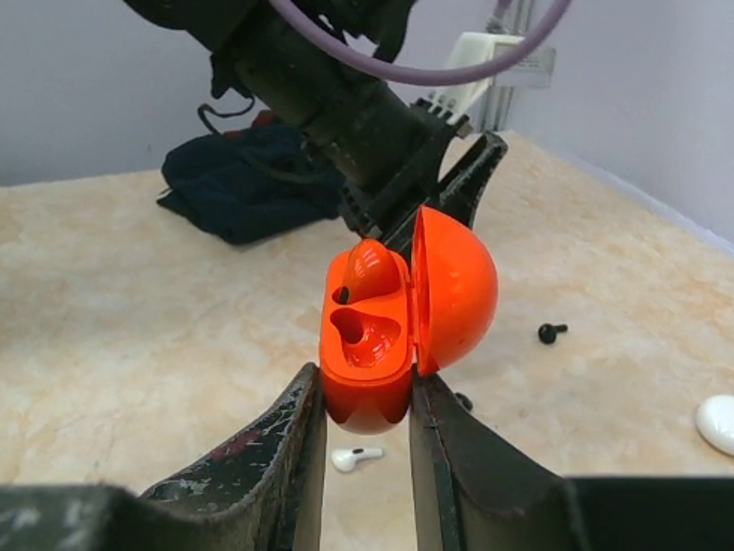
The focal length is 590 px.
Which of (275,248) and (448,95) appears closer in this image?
(448,95)

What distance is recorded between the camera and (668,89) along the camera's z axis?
67.6 centimetres

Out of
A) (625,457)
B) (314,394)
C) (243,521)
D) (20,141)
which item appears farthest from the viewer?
(20,141)

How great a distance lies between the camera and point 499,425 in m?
0.396

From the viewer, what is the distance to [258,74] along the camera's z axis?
31.4 cm

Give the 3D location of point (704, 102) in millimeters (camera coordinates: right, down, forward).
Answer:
(373, -191, 636)

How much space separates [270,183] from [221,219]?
7.0 centimetres

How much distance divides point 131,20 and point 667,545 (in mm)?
741

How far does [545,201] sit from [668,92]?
18.9cm

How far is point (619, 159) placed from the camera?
76.2 centimetres

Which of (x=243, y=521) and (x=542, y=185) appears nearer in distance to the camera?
(x=243, y=521)

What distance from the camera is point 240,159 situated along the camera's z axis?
2.045ft

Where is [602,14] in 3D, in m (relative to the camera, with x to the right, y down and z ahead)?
(0.298, -0.330, 0.740)

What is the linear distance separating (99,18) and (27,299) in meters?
0.340

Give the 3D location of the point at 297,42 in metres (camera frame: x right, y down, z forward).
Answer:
(-0.035, -0.119, 0.307)

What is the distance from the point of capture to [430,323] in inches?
4.65

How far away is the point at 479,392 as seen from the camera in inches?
16.58

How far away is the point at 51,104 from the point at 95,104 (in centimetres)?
4.4

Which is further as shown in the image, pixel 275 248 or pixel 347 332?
pixel 275 248

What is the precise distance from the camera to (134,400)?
1.289 feet

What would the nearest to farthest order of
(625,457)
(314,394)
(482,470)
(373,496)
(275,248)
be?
(482,470), (314,394), (373,496), (625,457), (275,248)

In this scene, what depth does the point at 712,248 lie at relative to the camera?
633 millimetres

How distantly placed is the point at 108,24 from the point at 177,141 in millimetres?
147
